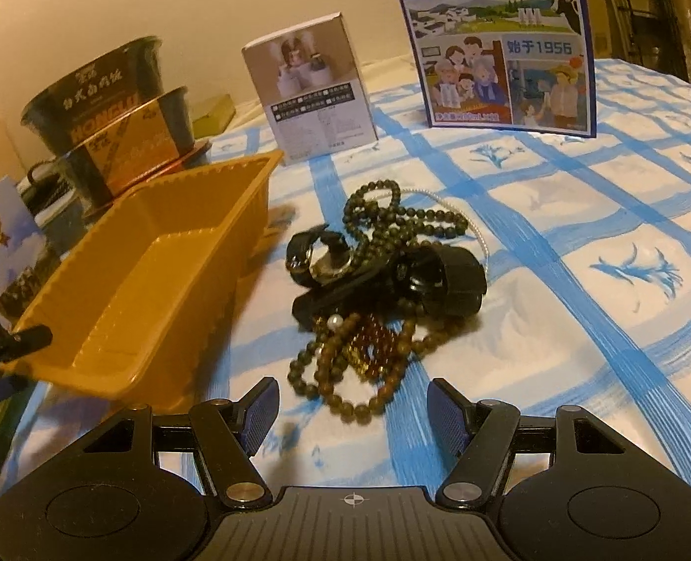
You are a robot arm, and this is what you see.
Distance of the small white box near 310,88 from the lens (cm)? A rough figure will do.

43 centimetres

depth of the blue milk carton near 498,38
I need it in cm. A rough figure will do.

34 centimetres

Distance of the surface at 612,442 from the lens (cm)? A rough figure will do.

6 centimetres

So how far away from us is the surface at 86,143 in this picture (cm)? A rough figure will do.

33 centimetres

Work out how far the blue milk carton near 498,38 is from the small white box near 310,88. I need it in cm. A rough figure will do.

24 centimetres

